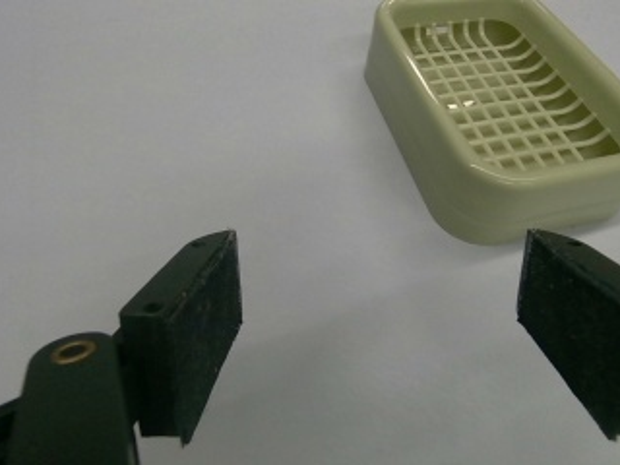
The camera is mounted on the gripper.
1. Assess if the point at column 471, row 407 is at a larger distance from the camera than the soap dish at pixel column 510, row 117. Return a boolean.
False
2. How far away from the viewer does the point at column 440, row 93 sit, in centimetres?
18.7
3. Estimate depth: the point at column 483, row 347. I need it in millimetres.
134
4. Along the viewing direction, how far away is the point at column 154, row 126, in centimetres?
19.1
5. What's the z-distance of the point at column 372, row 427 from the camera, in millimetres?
121
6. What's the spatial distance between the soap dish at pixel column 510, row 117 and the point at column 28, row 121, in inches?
8.2
